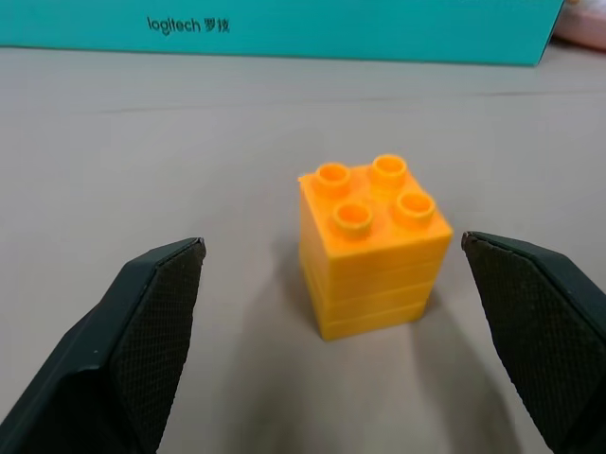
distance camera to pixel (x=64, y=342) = 2.3 inches
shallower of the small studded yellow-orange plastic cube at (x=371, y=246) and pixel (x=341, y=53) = the small studded yellow-orange plastic cube at (x=371, y=246)
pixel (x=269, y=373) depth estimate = 4.0 inches
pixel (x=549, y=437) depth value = 2.6 inches
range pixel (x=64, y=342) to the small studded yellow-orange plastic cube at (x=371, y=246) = 2.5 inches
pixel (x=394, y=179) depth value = 4.0 inches
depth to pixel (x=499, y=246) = 3.4 inches
